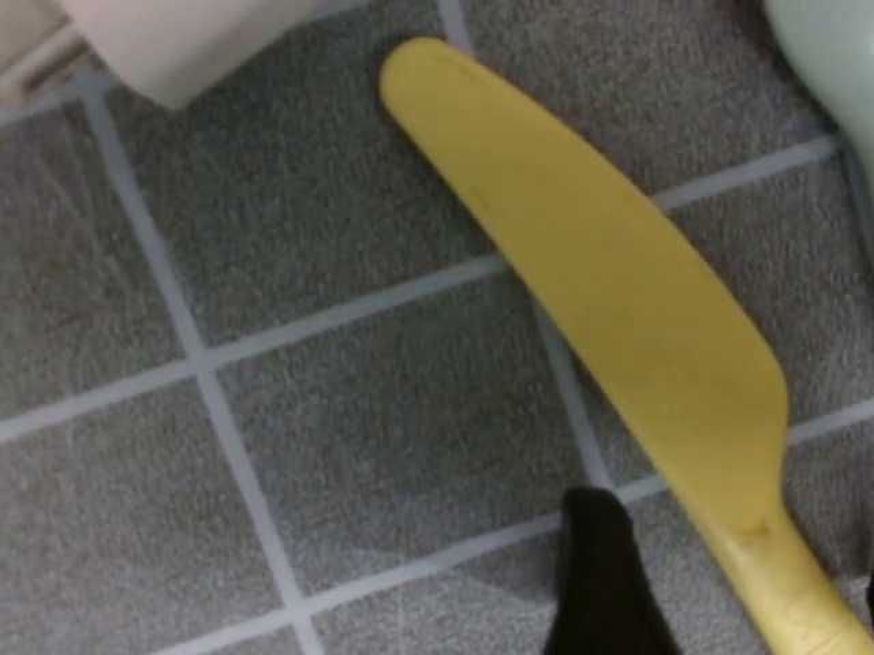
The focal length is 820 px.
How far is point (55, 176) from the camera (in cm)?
11.6
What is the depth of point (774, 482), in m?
0.122
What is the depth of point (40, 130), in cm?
11.5
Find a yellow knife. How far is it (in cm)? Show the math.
Position in the image: (601, 294)
Edge pixels: (594, 379), (726, 286)
Span in the image = √((726 − 594)² + (379 − 286)²) = 161 px
Physical span ≈ 2.3 cm
Distance = focal length × physical span / span in the image = 820 × 2.3 / 161 = 11.7 cm
